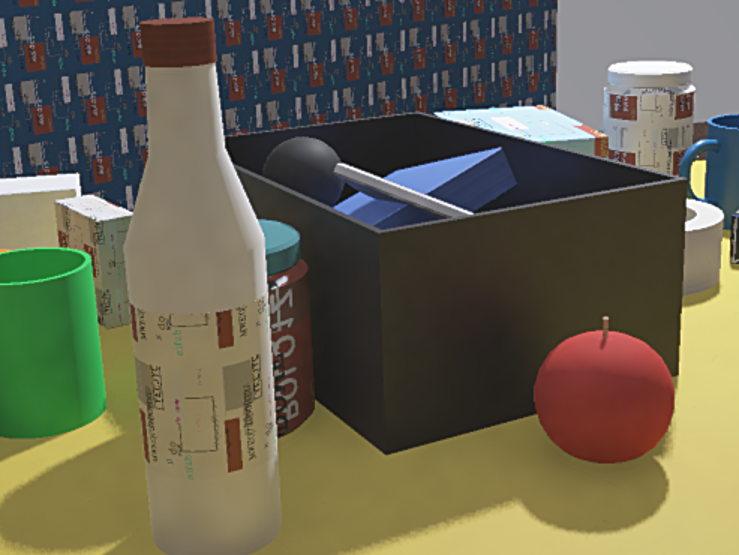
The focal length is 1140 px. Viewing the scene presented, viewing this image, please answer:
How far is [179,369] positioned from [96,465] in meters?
0.15

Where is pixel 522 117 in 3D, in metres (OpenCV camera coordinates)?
(0.146, -0.153, 1.094)

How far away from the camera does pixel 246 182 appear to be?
70.7cm

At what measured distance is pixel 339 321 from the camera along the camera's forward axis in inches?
24.40

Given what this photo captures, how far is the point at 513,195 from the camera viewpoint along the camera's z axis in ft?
2.62

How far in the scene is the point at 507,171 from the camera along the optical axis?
29.03 inches

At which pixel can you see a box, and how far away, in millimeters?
[18,210], 972 millimeters

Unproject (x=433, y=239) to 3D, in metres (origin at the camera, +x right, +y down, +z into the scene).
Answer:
(0.033, -0.019, 0.577)

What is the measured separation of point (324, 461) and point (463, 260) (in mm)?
126

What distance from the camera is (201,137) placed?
1.522ft

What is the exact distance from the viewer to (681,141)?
3.350ft

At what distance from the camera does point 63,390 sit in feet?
2.07

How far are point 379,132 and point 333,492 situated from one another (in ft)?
1.29

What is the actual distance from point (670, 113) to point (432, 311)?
50.7 centimetres

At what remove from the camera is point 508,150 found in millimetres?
794
